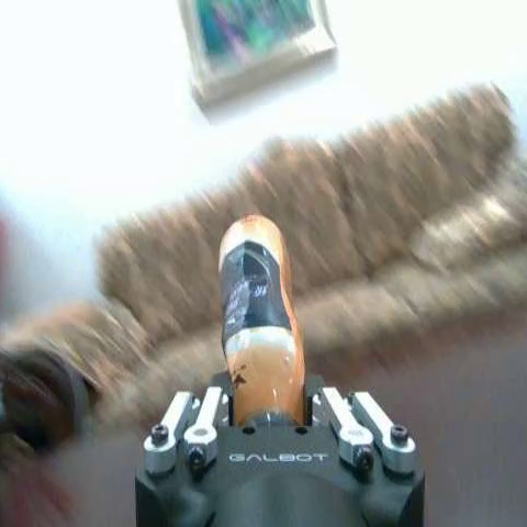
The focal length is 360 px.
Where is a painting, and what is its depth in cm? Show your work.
Pixel: (243, 41)
Opposite edges: (190, 51), (329, 30)
Apparent span = sqrt((329 - 190)^2 + (51 - 30)^2) = 141 px
Physical span: about 77.2 cm
Depth = focal length * physical span / apparent span = 360 * 77.2 / 141 = 197.1 cm
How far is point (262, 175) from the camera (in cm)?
177.2
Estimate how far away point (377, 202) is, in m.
1.63
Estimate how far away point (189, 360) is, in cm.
131.0
